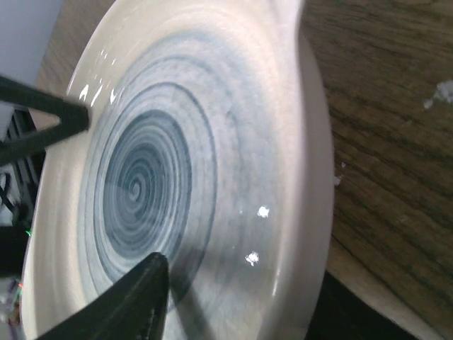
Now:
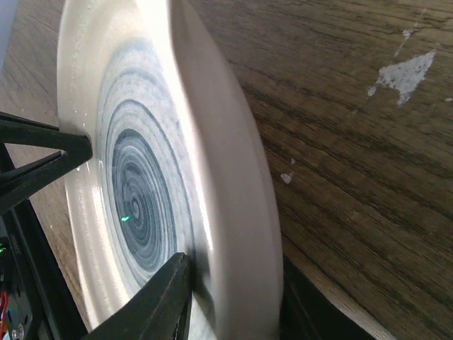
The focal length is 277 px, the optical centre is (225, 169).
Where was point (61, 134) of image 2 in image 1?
moved
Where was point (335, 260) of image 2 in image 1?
[382, 260]
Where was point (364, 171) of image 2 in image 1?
[417, 177]
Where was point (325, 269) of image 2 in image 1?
[371, 268]
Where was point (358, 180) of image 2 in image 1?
[409, 186]
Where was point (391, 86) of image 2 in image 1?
[449, 101]
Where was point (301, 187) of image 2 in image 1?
[351, 189]
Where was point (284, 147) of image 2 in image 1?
[335, 151]
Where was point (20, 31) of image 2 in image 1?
[64, 27]
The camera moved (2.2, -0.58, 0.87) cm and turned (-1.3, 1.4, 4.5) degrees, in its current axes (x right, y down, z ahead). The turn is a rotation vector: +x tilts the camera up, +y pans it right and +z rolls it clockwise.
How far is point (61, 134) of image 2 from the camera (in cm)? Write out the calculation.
Same point in image 1: it moved, so can't triangulate
Depth by eye: about 17.2 cm
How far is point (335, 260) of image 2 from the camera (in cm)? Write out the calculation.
Same point in image 1: (382, 260)
Lens distortion: small
Corrected for the turn = (382, 260) rotated by (1.3, -1.4, -4.5) degrees = (378, 240)
Parallax in x = 378 - 335 = 43 px
Pixels from centre = 378 - 225 = 153 px
Depth = (focal length * move right - pixels from centre * move ahead) / parallax = (277 * 2.2 - 153 * 0.87) / 43 = (609.4 - 133.11) / 43 = 476.29 / 43 = 11.1 cm
